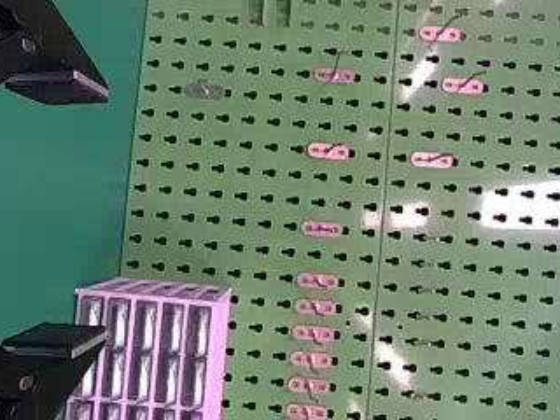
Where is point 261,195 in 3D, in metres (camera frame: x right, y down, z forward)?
(-0.035, -0.028, 0.724)

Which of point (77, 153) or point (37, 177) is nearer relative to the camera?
point (37, 177)

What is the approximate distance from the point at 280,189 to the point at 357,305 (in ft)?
0.863

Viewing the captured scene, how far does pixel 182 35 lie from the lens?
739mm

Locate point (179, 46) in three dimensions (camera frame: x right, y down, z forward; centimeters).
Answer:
(-19.7, -32.0, 73.6)

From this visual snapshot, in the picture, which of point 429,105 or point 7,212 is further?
point 429,105

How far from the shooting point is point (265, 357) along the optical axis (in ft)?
2.338

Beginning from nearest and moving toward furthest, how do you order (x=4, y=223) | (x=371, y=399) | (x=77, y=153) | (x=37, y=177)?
(x=4, y=223), (x=37, y=177), (x=77, y=153), (x=371, y=399)

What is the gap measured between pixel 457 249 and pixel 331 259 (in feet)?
0.786

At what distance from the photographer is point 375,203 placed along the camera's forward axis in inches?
29.36

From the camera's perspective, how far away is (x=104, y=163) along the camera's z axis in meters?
0.626

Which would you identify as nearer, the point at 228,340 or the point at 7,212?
the point at 7,212

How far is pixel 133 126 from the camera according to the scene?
0.728m

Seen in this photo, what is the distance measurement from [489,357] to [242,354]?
46.5 centimetres

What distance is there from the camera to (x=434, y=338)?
71.0cm

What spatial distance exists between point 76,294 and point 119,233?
0.162 meters

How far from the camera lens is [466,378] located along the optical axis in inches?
27.83

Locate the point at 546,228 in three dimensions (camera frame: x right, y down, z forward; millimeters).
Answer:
(505, 35, 716)

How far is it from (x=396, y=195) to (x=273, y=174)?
0.790 feet

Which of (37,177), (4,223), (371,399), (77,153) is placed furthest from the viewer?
(371,399)

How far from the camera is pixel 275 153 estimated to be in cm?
72.7

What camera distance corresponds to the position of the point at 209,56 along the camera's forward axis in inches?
29.03

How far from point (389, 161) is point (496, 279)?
0.299 m
